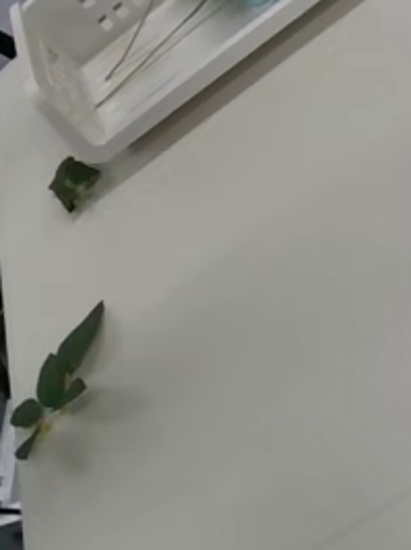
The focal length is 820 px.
Q: Quick check: how far is the surface at (395, 476) from the surface at (124, 325)? Use a full sentence.
A: Measured in 3D, the distance from the surface at (395, 476) to the surface at (124, 325) is 27.5 cm.
Q: Estimate the camera's range to the surface at (395, 476). Tell me briefly.
A: The surface at (395, 476) sits 48.9 cm from the camera.
Q: Of the two, the surface at (343, 462) and the surface at (124, 400), which is closest to the camera? Use a full sentence.
A: Measured from the camera, the closer of the surface at (343, 462) and the surface at (124, 400) is the surface at (343, 462).
Q: If you measured from the camera, would the surface at (124, 325) or the surface at (259, 522) be closer? Use a full sentence.
A: In the comparison between the surface at (124, 325) and the surface at (259, 522), the closer to the camera is the surface at (259, 522).
Q: For the log: distance between the surface at (343, 462) and the surface at (89, 408)? Use a full sentence.
A: The 3D distance between the surface at (343, 462) and the surface at (89, 408) comes to 22.7 cm.
Q: What's the distance to the surface at (203, 447) from the camera position? Use a full sentence.
A: From where the picture was taken, the surface at (203, 447) is about 57.6 cm away.
Q: Please tell me the depth of the surface at (89, 408) as seen from the camera. Use a full sentence.
A: The camera is separated from the surface at (89, 408) by 65.9 cm.
Q: The surface at (259, 522) and the surface at (124, 400): distance? Use a full sentence.
A: The surface at (259, 522) and the surface at (124, 400) are 16.2 cm apart.
